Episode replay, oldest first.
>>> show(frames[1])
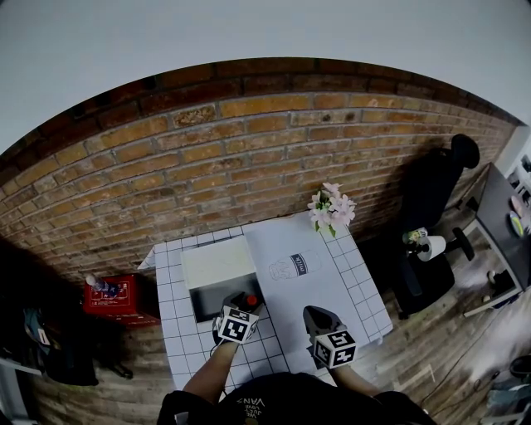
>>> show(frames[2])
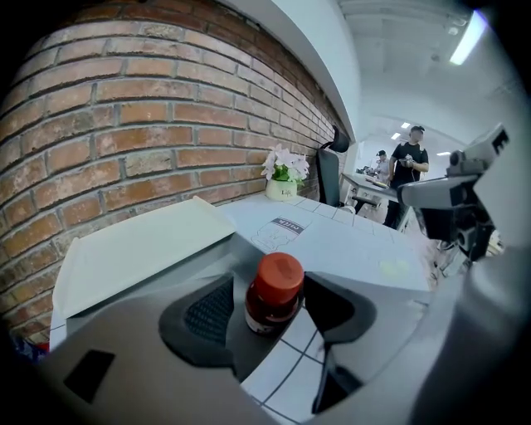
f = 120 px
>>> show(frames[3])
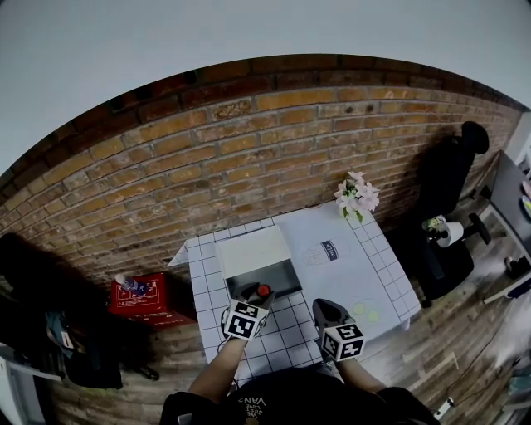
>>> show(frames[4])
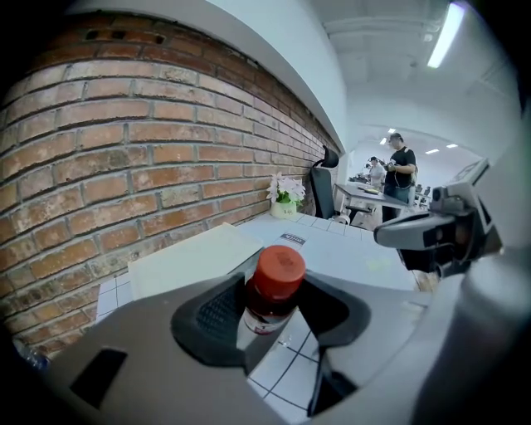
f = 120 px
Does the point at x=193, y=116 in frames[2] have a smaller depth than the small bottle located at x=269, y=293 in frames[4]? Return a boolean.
False
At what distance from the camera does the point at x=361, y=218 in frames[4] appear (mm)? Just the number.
2654
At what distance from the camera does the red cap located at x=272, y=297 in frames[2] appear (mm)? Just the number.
80
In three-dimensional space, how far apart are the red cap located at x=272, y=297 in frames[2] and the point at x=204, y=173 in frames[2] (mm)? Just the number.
358
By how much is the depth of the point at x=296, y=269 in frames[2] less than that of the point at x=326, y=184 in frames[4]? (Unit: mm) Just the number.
986
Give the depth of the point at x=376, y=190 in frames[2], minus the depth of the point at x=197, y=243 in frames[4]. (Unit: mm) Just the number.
835
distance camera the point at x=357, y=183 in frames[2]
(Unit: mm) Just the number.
1187
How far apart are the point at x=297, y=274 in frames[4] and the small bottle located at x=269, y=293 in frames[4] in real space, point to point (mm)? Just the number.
21
